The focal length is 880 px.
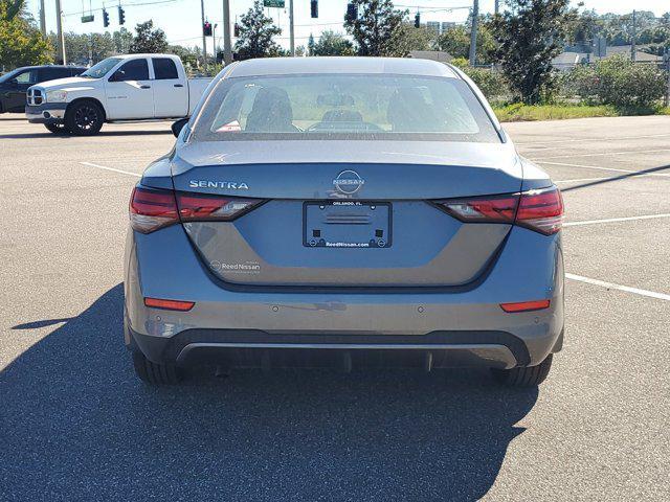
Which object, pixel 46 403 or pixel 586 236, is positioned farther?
pixel 586 236

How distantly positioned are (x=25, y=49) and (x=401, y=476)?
156 ft

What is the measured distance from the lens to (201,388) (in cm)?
438

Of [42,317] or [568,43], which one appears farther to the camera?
[568,43]

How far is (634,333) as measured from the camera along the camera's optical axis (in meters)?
5.39

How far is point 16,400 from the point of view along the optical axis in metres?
4.23

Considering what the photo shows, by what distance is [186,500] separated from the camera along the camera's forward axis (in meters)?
3.21

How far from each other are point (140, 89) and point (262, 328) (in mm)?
20334

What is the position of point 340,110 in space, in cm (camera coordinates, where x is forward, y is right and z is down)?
(458, 3, -74)

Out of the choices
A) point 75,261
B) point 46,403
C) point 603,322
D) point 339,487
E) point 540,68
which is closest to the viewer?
point 339,487

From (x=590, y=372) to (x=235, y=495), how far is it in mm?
2260

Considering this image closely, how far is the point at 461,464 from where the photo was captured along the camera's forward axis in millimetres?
3531

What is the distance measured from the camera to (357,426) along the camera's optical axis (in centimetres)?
393

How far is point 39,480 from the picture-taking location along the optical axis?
11.1ft

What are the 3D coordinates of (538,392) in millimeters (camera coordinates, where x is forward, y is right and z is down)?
(4367, 1015, 707)

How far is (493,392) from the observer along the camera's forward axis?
4.34 meters

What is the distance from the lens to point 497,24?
38.7 meters

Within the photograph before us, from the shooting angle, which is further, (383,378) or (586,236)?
(586,236)

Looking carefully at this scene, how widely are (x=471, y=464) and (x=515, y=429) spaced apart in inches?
17.8

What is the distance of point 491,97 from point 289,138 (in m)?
38.9

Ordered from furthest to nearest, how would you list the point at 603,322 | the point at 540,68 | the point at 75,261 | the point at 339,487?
the point at 540,68
the point at 75,261
the point at 603,322
the point at 339,487

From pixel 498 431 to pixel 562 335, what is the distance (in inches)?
20.1

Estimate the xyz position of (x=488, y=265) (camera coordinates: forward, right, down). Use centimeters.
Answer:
(356, 62, 6)
